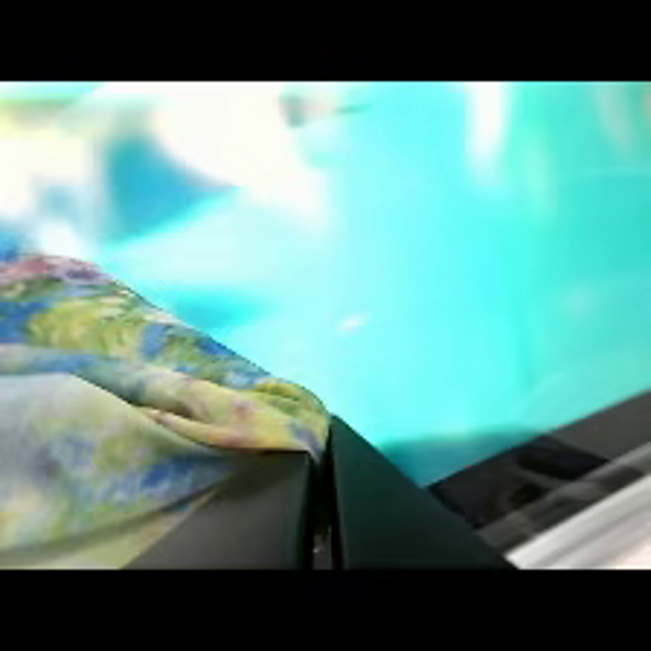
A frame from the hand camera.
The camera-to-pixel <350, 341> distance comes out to 392 millimeters.
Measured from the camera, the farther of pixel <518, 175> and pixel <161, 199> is pixel <518, 175>.
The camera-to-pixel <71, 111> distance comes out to 328 millimeters.
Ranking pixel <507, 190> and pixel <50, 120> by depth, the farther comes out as pixel <507, 190>.
